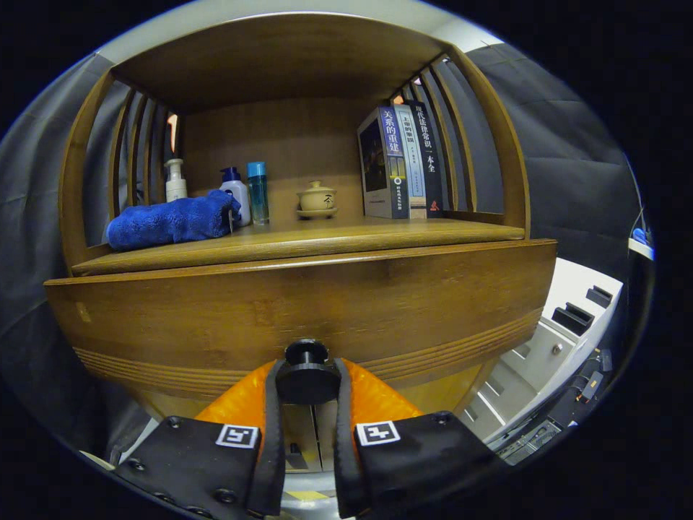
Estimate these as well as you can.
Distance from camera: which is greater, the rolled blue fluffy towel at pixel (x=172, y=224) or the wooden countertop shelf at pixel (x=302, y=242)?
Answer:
rolled blue fluffy towel
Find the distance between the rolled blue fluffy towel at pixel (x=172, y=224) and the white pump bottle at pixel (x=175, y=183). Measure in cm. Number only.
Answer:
24.6
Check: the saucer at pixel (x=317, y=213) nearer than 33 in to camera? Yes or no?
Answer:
yes
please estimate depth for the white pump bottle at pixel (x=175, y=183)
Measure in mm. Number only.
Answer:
367
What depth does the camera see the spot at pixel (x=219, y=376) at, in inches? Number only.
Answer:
5.8
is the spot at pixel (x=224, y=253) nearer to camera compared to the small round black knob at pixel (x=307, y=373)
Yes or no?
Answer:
no
